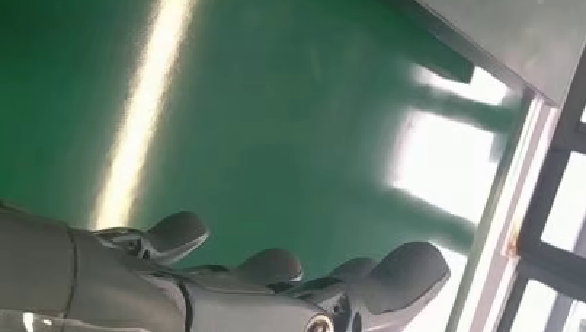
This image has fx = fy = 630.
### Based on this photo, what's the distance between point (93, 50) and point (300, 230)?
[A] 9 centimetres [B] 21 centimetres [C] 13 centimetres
B

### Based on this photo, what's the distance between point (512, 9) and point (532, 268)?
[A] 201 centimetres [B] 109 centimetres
A

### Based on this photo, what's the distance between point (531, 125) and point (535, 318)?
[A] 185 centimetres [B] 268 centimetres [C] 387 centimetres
A

